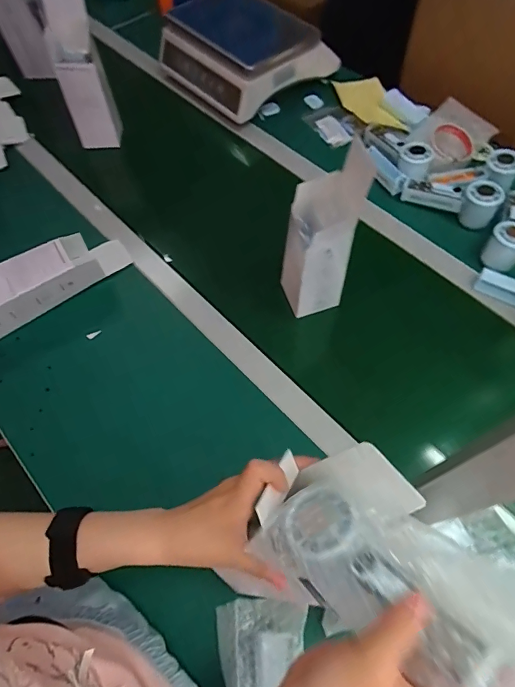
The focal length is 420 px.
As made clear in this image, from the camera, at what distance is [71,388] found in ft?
2.002

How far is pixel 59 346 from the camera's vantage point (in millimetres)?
635

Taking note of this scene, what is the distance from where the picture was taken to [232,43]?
2.817 feet

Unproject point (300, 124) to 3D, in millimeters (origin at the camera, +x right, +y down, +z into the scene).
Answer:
(96, -486, 935)

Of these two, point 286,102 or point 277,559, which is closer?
point 277,559

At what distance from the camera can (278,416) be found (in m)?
0.731

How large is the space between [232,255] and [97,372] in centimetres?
111.7

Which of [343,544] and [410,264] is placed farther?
[410,264]

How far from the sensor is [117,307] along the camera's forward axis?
2.195 ft

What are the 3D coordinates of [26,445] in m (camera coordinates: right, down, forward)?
(-0.331, 0.146, 0.605)

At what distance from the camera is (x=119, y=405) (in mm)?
646

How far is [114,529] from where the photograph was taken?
13.84 inches

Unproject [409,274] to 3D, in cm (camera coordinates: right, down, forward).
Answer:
(25.0, -11.3, 69.4)

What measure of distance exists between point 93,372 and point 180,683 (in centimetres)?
39.7

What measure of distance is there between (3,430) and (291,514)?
1.513 ft

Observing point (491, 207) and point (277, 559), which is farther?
point (491, 207)

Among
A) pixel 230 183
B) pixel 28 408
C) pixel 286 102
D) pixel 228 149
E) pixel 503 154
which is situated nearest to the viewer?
pixel 28 408

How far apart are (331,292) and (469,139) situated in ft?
1.464

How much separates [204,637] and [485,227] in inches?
28.34

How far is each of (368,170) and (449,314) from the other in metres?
0.346

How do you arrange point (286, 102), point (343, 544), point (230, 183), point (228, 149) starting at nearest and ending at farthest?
point (343, 544) < point (286, 102) < point (228, 149) < point (230, 183)

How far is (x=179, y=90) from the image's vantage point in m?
0.957

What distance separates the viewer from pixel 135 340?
2.105 ft
